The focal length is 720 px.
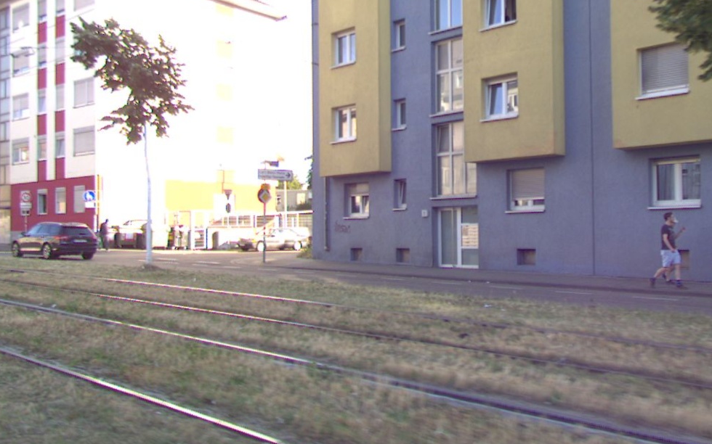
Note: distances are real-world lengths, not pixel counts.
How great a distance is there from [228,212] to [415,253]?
1980 cm

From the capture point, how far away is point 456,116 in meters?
23.6

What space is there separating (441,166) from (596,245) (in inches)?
261

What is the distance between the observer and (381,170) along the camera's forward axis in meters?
25.5

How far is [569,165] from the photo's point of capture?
20.3m

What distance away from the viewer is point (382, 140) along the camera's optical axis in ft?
83.7

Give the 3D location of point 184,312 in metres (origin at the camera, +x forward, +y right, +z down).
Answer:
(11.22, -2.52, 1.31)

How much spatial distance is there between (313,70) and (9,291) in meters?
17.0

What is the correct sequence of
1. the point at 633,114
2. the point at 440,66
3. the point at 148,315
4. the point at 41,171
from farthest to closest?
the point at 41,171 > the point at 440,66 > the point at 633,114 > the point at 148,315

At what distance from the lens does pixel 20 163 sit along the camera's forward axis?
159ft

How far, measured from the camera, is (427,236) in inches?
962

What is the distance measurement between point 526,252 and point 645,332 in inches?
509

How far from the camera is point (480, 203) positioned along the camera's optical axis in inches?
897

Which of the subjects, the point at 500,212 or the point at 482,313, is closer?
the point at 482,313

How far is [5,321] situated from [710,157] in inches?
607

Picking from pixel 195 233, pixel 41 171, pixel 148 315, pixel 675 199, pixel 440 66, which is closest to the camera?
pixel 148 315

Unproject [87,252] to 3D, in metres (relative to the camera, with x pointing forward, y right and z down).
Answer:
(29.82, -10.42, 1.16)

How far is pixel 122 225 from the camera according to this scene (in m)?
43.3

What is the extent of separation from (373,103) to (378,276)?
245 inches

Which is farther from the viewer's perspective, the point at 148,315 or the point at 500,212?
the point at 500,212

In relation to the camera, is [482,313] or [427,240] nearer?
[482,313]

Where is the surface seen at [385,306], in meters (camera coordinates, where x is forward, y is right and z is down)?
(12.03, 0.52, 1.36)

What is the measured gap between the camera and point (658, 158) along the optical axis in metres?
18.3
